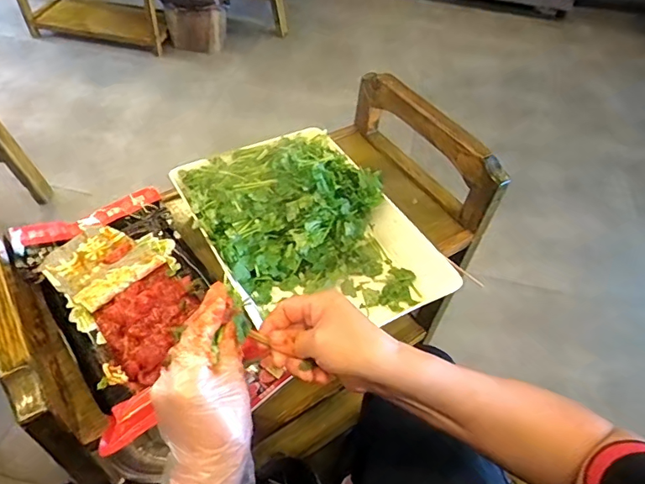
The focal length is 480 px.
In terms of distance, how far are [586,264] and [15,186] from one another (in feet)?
5.36

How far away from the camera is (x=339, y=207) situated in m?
0.61

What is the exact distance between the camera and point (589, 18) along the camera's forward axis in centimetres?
133.6

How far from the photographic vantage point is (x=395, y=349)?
0.38 metres

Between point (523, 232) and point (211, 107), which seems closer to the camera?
point (523, 232)

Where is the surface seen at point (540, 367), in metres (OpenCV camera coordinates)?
(0.581, 0.335, 1.297)

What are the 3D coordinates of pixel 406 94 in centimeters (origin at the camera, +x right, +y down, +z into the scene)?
(11.7, -20.7, 67.4)

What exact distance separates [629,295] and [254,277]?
126.4 cm

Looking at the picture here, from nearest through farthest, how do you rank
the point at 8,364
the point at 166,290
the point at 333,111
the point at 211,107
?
the point at 8,364 < the point at 166,290 < the point at 333,111 < the point at 211,107

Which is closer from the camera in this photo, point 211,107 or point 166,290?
point 166,290

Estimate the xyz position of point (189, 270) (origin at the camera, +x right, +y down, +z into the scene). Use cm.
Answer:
(-15.4, 3.2, 55.6)

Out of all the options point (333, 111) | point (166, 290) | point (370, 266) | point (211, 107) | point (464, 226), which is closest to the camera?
point (166, 290)

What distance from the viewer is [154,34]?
171.7 cm

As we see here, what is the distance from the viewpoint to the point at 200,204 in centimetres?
58.3

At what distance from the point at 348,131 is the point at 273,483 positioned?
613 mm

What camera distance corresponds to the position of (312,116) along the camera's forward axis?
1419mm

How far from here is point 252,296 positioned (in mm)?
563

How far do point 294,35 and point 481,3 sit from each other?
671 mm

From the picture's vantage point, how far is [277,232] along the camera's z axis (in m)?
0.58

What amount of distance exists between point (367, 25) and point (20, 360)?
5.044 feet

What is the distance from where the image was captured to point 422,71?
1.59 m

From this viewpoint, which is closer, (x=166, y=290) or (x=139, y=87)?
(x=166, y=290)

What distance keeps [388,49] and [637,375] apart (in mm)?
1269
